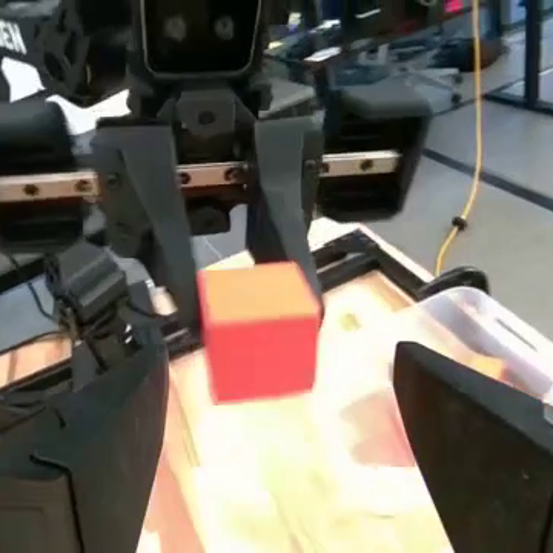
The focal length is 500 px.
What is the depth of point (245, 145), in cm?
21.0
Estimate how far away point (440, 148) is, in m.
3.064
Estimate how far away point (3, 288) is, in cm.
92.2
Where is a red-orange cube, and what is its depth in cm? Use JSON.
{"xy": [258, 306], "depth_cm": 13.6}
